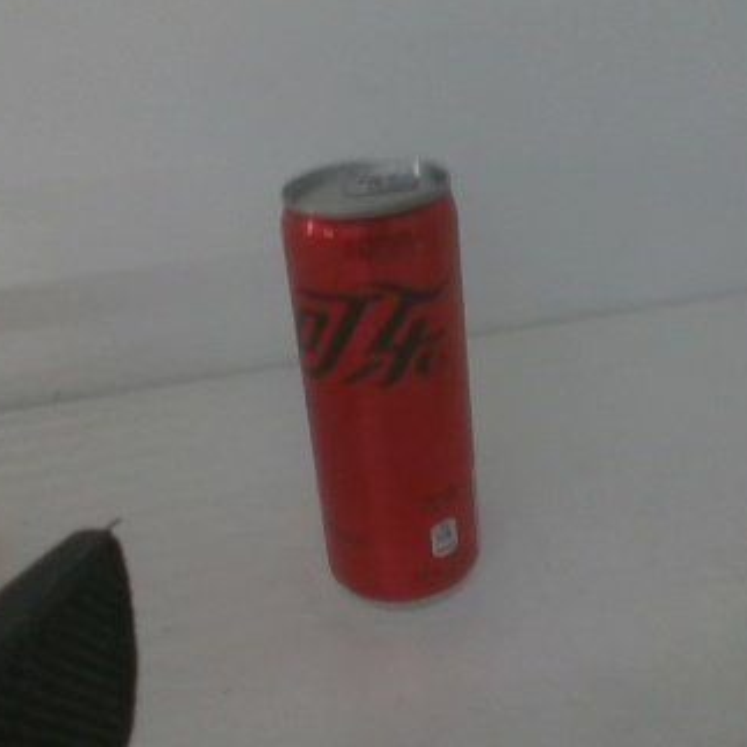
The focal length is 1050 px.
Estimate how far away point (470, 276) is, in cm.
55.7
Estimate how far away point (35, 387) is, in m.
0.535
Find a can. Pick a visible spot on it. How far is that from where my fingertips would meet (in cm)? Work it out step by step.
Where the fingertips would meet: at (446, 603), depth: about 11.9 cm
Can: at (378, 378), depth: about 31.5 cm
Forward = object depth - fingertip depth = 31.5 - 11.9 = 19.6 cm
Right of the fingertips: about -1.4 cm
Down from the fingertips: about -1.7 cm
Total distance = sqrt(forward^2 + right^2 + down^2) = sqrt(19.6^2 + (-1.4)^2 + (-1.7)^2) = 19.7 cm
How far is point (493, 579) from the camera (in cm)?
38.1
